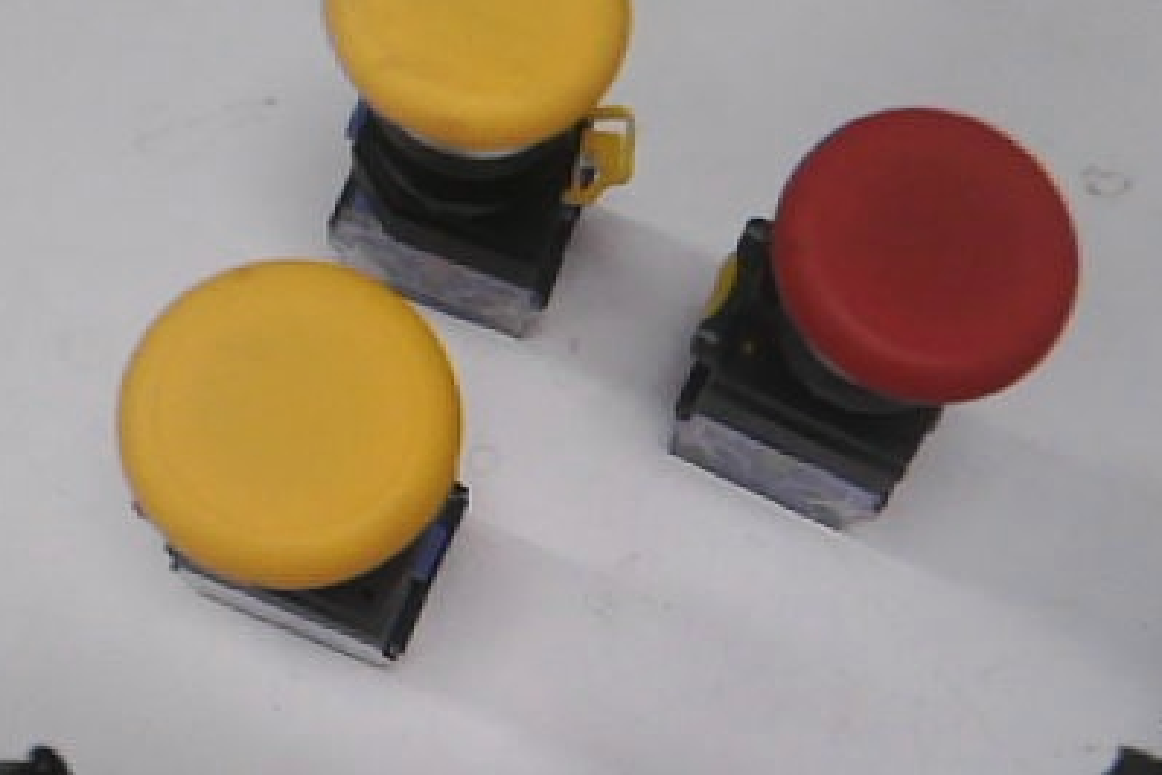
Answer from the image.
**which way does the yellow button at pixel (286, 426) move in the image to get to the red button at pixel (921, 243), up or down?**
Up

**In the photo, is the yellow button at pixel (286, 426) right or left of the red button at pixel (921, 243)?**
Left

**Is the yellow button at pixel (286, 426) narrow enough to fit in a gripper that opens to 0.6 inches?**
No

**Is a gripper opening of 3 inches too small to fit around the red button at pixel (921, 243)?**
No

